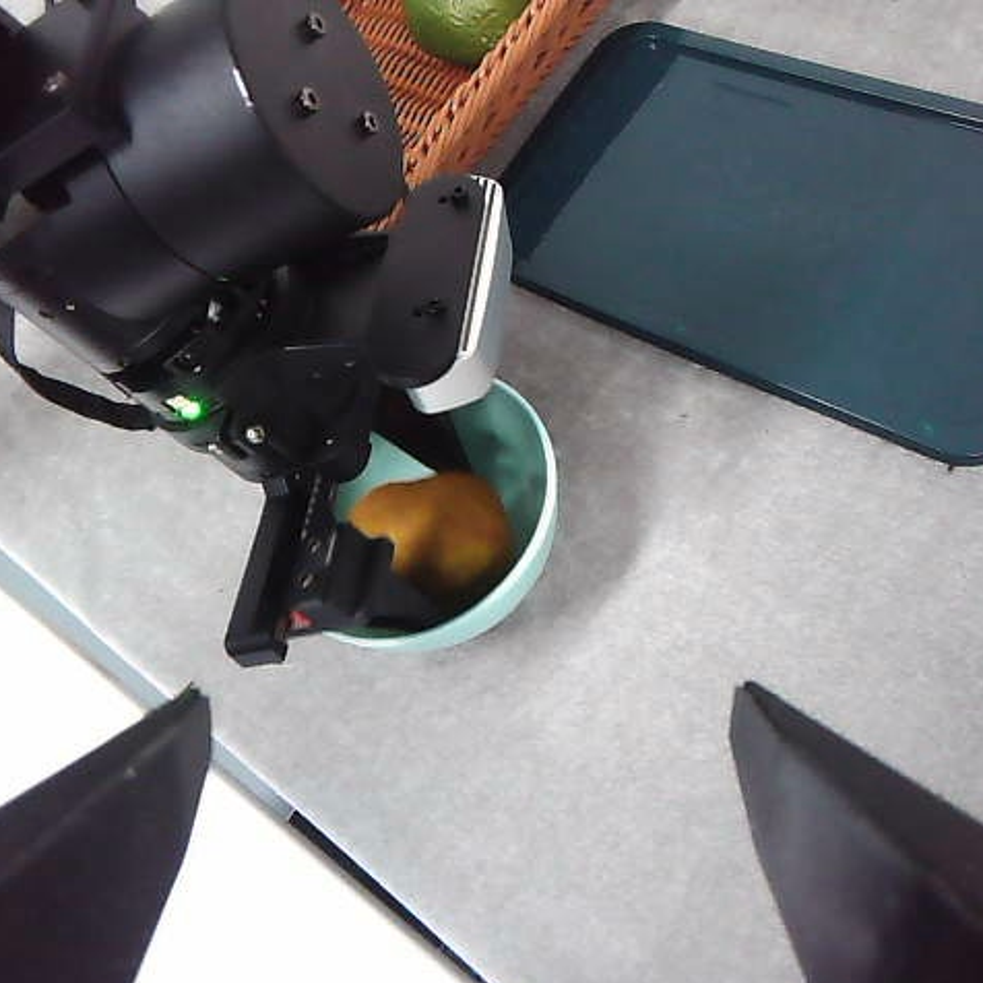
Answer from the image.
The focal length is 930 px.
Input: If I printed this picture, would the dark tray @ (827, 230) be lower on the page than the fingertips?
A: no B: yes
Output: A: no
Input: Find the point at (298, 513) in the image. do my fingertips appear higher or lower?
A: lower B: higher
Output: A: lower
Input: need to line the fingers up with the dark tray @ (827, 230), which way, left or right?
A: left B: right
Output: B: right
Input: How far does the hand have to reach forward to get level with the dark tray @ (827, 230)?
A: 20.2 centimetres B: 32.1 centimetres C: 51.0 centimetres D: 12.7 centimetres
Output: B: 32.1 centimetres
